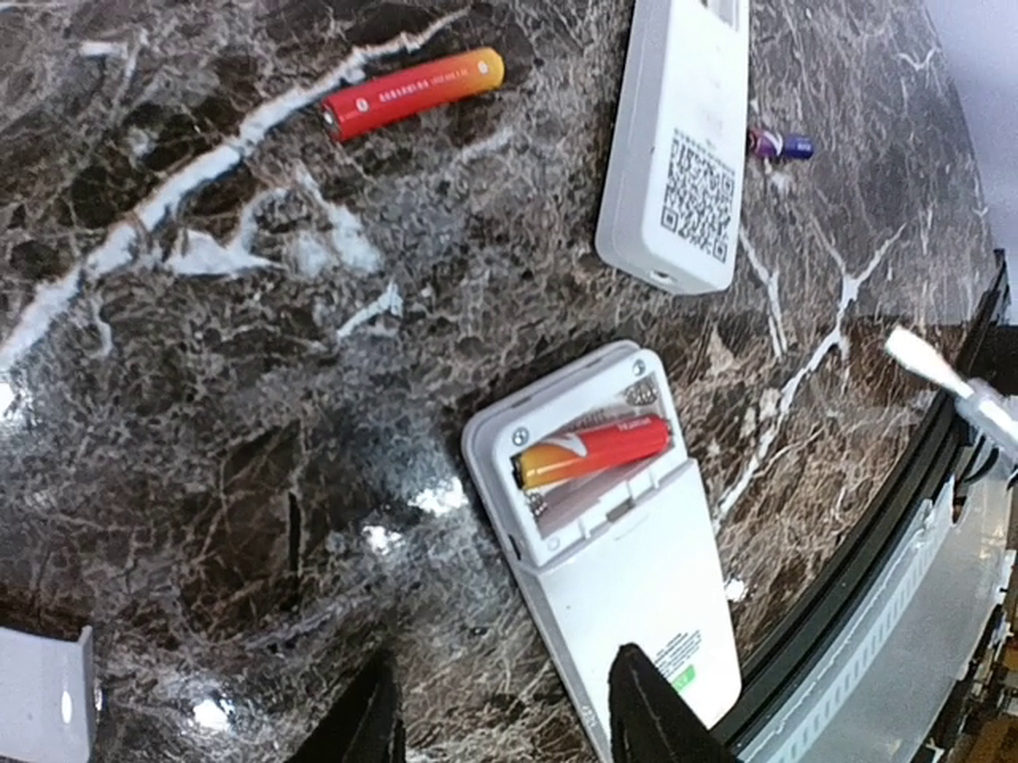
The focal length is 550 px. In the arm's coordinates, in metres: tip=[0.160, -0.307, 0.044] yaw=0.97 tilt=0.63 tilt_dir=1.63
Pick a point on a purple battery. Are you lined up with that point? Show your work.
Purple battery: pixel (769, 143)
Spot straight below the gripper: (437, 606)
Error right in the image ≈ 0.119 m
Error up in the image ≈ 0.131 m
Image right, in the arm's axes = (cos(yaw), sin(yaw)) = (cos(0.97), sin(0.97)) = (0.565, 0.825)
Image up, in the arm's axes = (-sin(yaw), cos(yaw)) = (-0.825, 0.565)
Move = error right × image right + error up × image up = 0.119 × (0.565, 0.825) + 0.131 × (-0.825, 0.565) = (-0.041, 0.172) m
Target = tip + move = (0.160, -0.307) + (-0.041, 0.172) = (0.119, -0.135) m
Distance to move = √((-0.041)² + 0.172²) = 0.177 m
Lined up (within 0.02 m)? 0.177 ≥ 0.02, so no
